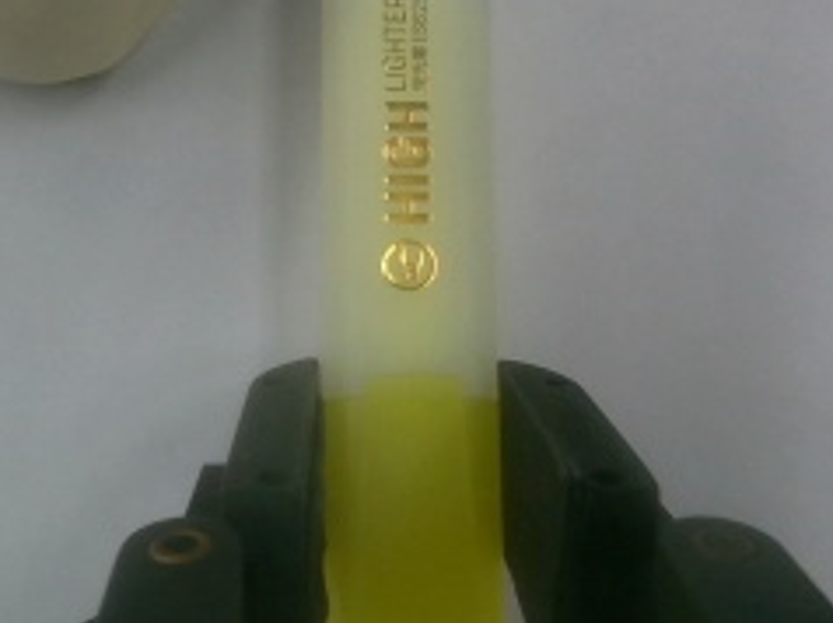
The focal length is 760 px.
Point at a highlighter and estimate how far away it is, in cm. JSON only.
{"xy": [414, 579], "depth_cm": 8.2}
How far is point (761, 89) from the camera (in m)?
0.137
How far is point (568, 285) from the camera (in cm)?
12.5
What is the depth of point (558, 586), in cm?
7.3
